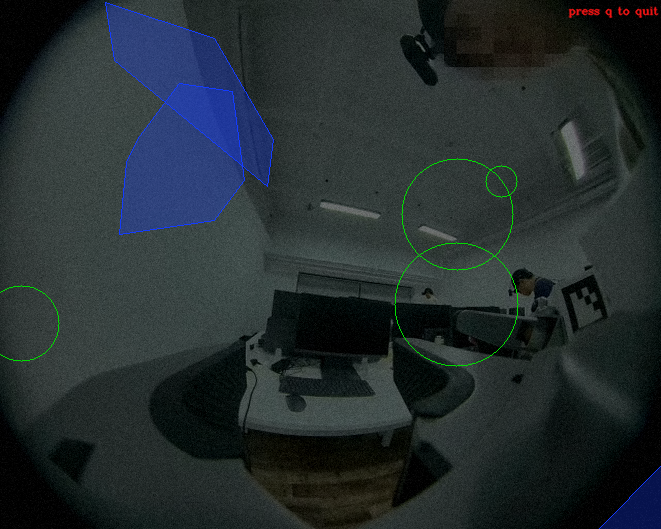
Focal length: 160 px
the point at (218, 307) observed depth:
5.6 ft
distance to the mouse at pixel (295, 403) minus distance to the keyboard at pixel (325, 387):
-0.5 ft
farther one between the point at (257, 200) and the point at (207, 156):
the point at (257, 200)
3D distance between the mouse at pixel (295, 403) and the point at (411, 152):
10.6 ft
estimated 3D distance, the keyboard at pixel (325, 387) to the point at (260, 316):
12.1 ft
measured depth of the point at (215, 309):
5.3 ft
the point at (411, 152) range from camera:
6.8 ft
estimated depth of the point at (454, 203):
9.6 ft
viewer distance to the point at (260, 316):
12.3 ft
